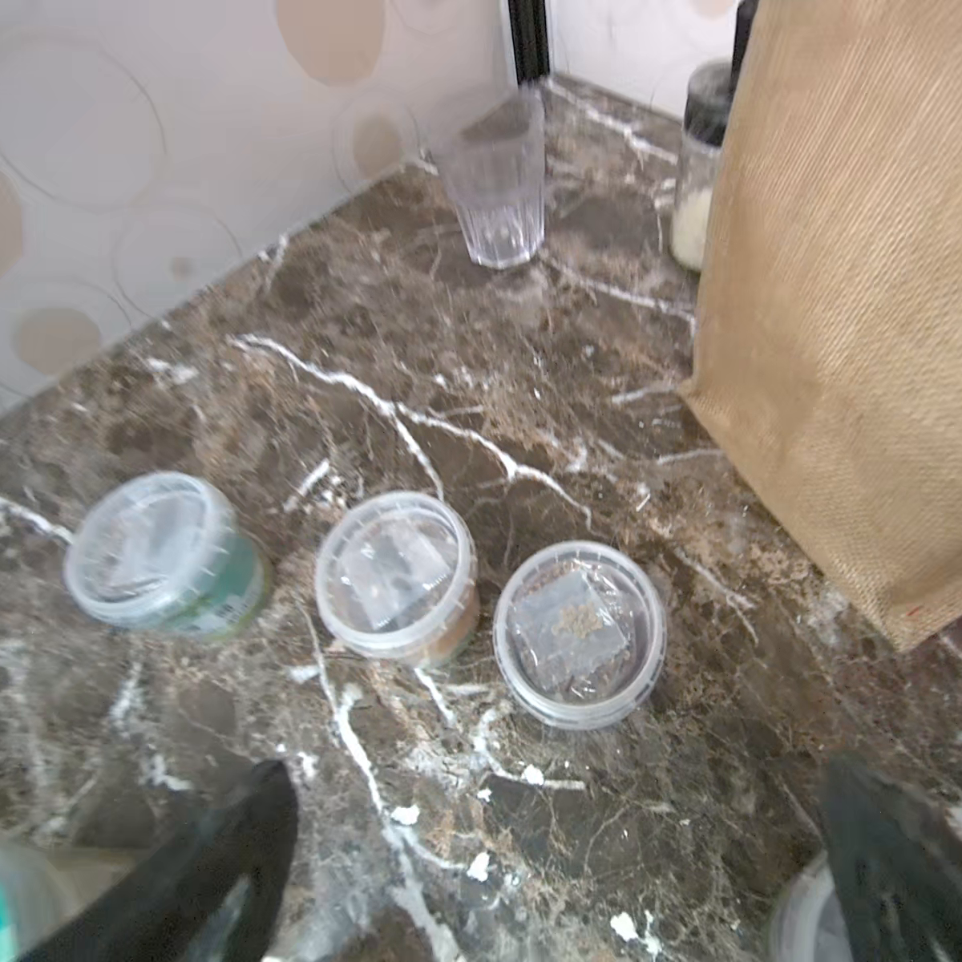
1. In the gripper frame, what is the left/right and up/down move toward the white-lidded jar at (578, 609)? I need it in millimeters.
Right 8 millimeters, down 57 millimeters.
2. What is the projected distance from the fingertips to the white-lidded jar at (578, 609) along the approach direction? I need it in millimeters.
114 millimeters.
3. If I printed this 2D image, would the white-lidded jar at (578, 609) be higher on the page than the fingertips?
Yes.
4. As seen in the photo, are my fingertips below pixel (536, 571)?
Yes.
